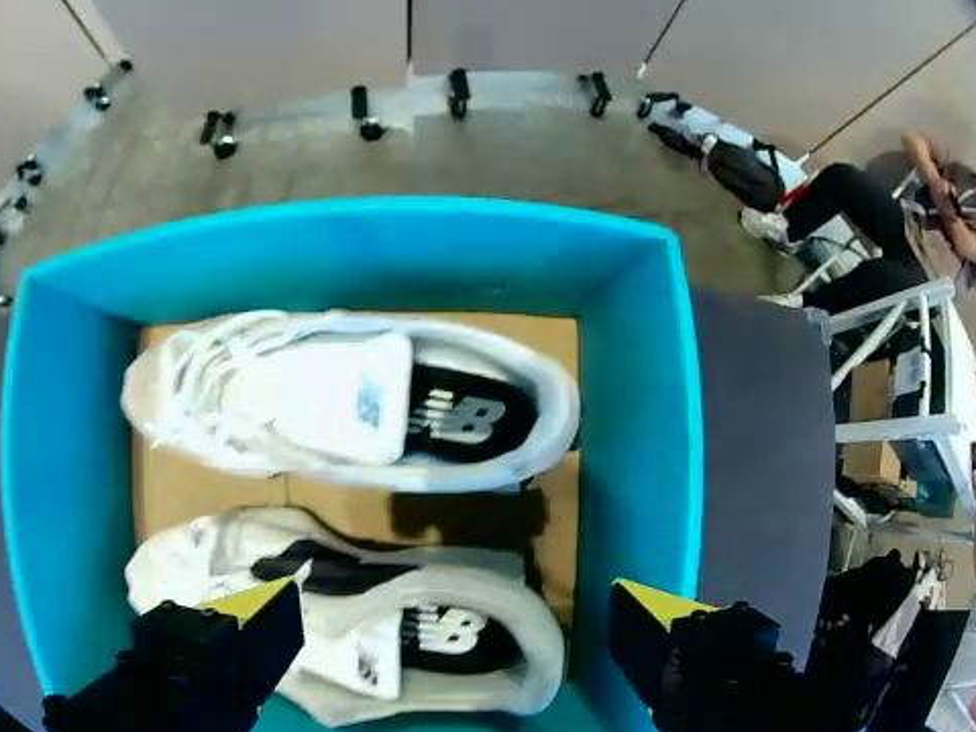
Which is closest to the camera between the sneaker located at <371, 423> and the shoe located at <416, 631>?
The sneaker.
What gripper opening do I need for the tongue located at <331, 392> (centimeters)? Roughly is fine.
Around 5 centimeters.
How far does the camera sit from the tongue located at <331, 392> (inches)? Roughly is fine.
Around 7 inches.
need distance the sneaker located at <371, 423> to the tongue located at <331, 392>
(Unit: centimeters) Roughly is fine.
Around 2 centimeters.
